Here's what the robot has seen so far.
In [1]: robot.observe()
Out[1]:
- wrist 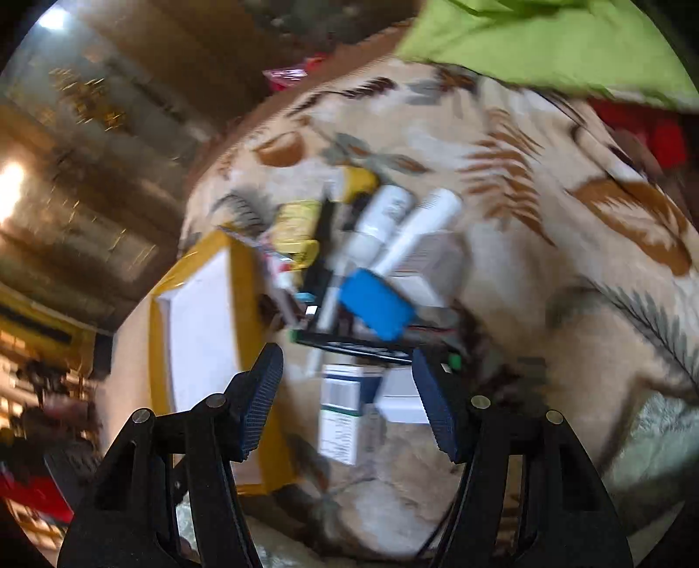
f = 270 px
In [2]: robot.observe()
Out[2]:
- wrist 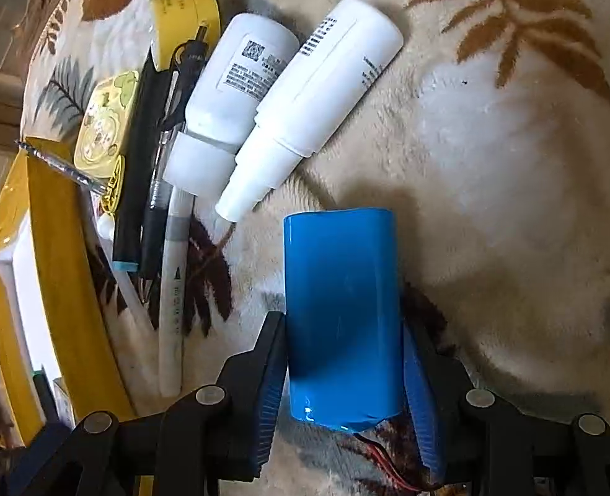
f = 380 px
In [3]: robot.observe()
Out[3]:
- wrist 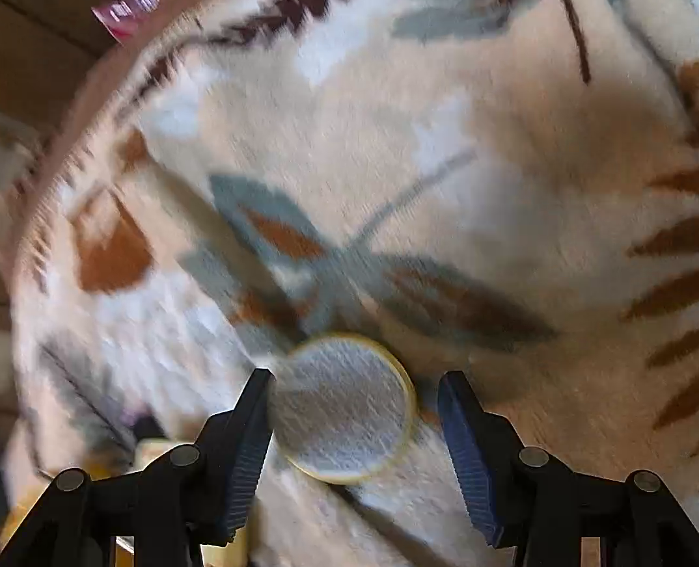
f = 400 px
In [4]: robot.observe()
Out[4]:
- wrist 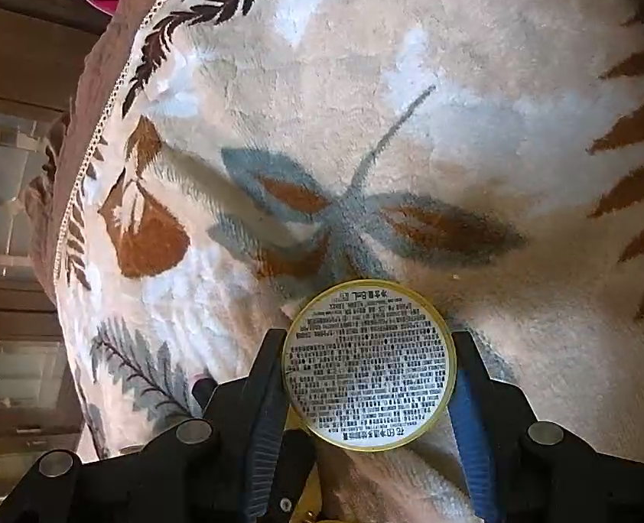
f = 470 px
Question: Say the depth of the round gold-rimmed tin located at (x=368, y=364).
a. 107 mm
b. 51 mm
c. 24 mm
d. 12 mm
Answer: a

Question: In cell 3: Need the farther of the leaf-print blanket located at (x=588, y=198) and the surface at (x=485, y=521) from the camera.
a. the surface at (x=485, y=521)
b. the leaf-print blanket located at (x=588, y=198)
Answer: b

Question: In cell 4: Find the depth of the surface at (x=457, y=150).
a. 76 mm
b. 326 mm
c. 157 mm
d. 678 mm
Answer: c

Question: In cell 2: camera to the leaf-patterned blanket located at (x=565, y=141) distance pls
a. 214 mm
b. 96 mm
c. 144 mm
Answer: b

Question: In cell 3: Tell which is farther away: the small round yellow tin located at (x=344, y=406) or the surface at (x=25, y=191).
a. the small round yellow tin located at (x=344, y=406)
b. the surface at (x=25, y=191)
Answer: b

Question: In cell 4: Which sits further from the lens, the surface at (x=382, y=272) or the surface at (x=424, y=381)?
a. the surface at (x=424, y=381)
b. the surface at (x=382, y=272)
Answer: b

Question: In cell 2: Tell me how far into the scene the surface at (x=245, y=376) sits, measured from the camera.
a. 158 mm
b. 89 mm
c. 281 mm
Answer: b

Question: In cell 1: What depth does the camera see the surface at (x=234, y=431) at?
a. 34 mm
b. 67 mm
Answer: b

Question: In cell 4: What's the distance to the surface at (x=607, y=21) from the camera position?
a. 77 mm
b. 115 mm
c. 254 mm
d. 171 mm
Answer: b

